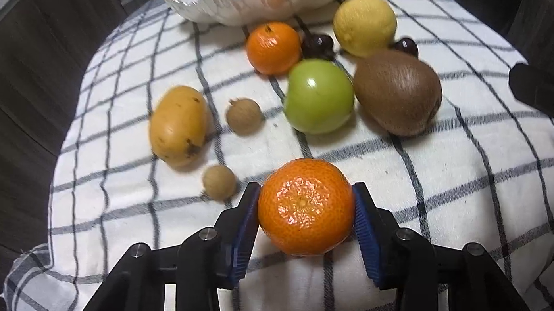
- the tangerine at <305, 201> distance to camera: 97 millimeters.
- the tangerine at <305, 201> width: 42 millimeters.
- dist the kiwi at <398, 88> to the white checked cloth at <483, 176>: 94 millimeters.
- the white checked cloth range from camera: 139 millimeters.
